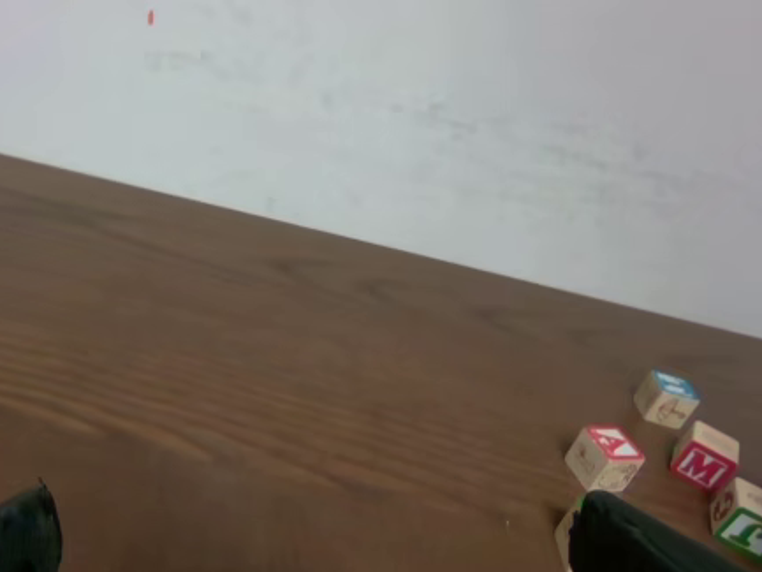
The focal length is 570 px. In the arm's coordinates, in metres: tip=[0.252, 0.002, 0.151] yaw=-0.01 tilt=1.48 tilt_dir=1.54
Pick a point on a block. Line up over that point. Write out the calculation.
Block: at (748, 516)
Spot straight below the gripper: below the picture
Error right in the picture ~ 0.295 m
Error up in the picture ~ 0.163 m
Picture right, in the arm's axes = (cos(yaw), sin(yaw)) = (cos(-0.01), sin(-0.01)) = (1.000, -0.010)
Picture up, in the arm's axes = (-sin(yaw), cos(yaw)) = (0.010, 1.000)
Move = error right * picture right + error up * picture up = 0.295 * (1.000, -0.010) + 0.163 * (0.010, 1.000) = (0.297, 0.160) m
New position = tip + move = (0.252, 0.002) + (0.297, 0.160) = (0.549, 0.162) m
Distance to move = sqrt(0.297**2 + 0.160**2) = 0.337 m
Lined up before moving (within 0.02 m)? 0.337 >= 0.02, so no
